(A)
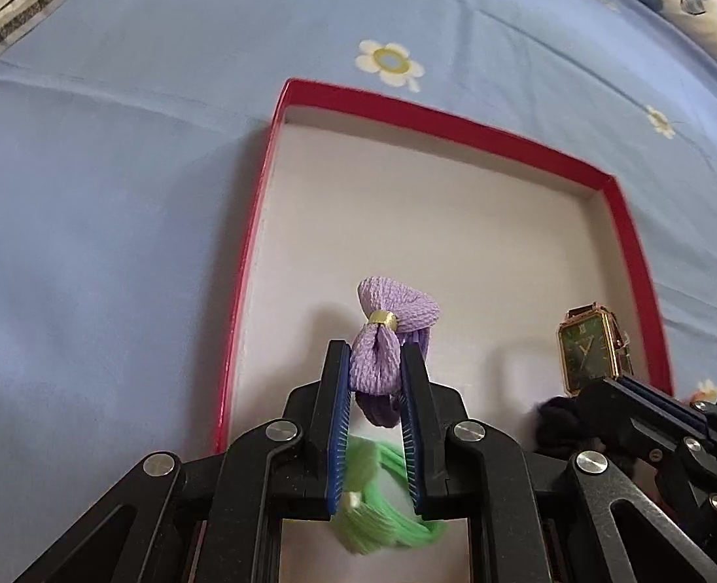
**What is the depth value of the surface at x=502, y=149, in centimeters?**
21 centimeters

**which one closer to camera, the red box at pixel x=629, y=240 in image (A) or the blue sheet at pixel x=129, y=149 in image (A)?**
The blue sheet

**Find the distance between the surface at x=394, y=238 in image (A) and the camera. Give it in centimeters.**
18 centimeters

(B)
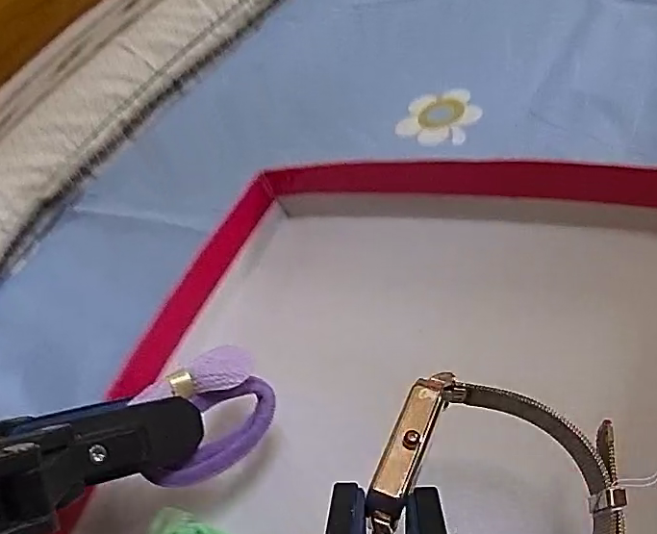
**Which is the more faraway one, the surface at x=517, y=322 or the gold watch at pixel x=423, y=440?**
The surface at x=517, y=322

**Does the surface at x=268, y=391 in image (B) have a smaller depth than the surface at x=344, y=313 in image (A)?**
No

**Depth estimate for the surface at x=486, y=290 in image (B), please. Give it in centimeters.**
21 centimeters

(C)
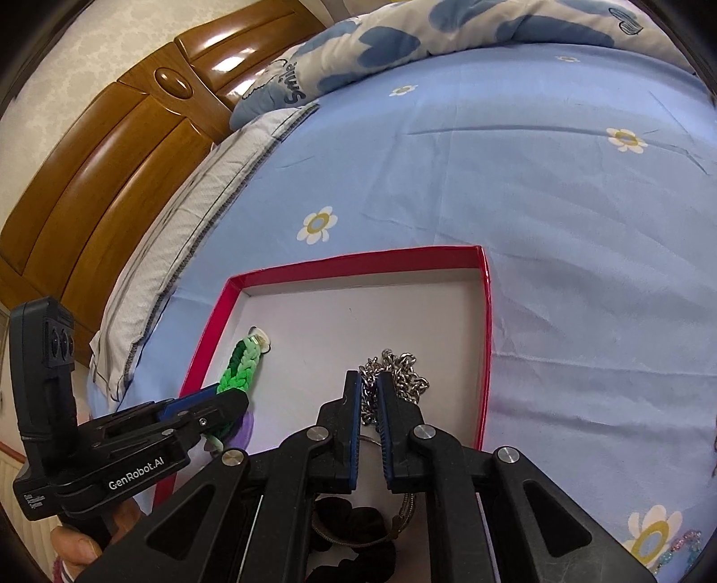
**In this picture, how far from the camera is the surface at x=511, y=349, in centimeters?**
12 centimeters

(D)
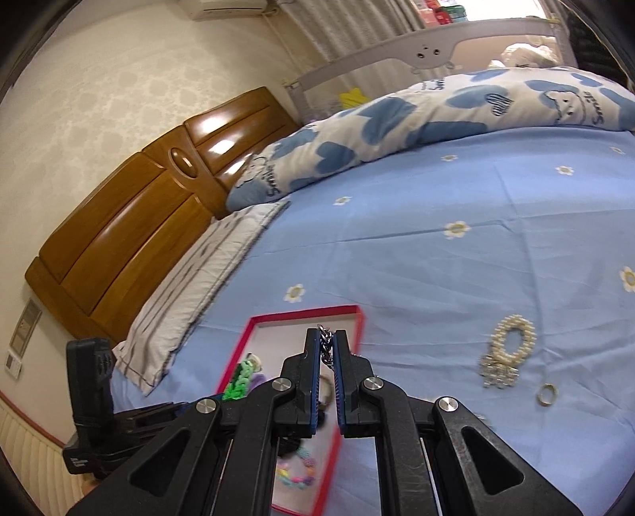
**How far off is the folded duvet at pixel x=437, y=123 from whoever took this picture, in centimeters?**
59 centimeters

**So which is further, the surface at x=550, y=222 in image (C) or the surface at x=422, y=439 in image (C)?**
The surface at x=550, y=222 in image (C)

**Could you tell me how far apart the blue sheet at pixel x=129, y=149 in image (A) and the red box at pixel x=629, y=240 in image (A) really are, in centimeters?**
28 centimeters

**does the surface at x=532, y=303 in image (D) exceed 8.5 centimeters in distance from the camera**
Yes

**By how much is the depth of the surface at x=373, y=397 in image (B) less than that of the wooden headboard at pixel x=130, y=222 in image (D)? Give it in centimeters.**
57 centimeters

